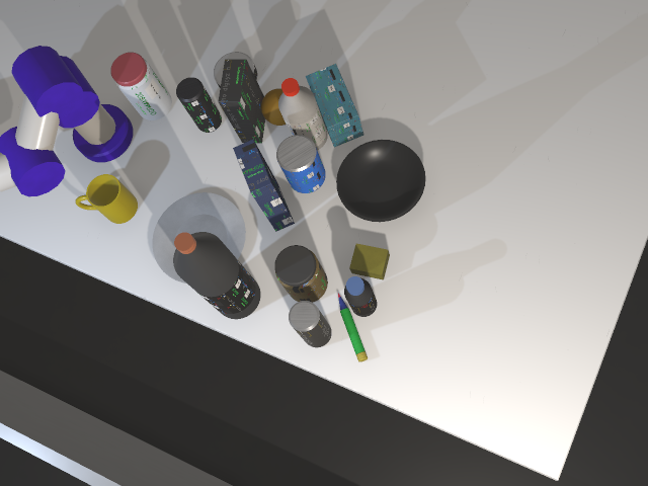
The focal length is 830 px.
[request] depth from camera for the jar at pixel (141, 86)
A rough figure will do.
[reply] 1.6 m.
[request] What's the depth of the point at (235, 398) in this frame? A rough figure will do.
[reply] 2.4 m.
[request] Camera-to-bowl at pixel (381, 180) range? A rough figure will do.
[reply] 1.6 m.
